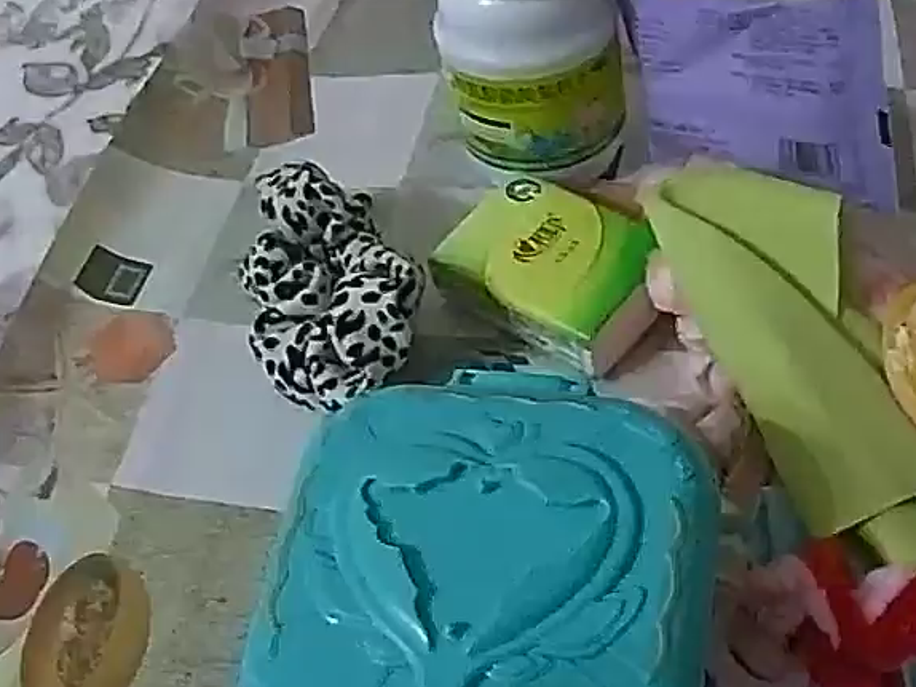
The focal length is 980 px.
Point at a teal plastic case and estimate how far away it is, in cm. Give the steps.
Pixel: (482, 607)
Opposite edges: (267, 560), (712, 639)
Apparent size = sqrt((712 - 267)**2 + (639 - 560)**2) = 452 px
Real size ~ 8.2 cm
Depth = focal length * real size / apparent size = 980 * 8.2 / 452 = 17.8 cm
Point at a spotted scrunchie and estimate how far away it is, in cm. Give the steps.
Pixel: (319, 297)
Opposite edges: (305, 411), (350, 190)
Apparent size = sqrt((350 - 305)**2 + (411 - 190)**2) = 226 px
Real size ~ 7.0 cm
Depth = focal length * real size / apparent size = 980 * 7.0 / 226 = 30.4 cm
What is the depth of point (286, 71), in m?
0.390
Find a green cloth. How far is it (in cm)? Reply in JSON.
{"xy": [769, 345], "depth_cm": 22.6}
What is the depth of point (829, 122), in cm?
24.6
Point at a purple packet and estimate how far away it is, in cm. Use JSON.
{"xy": [762, 79], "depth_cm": 25.7}
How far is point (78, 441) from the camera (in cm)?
29.8
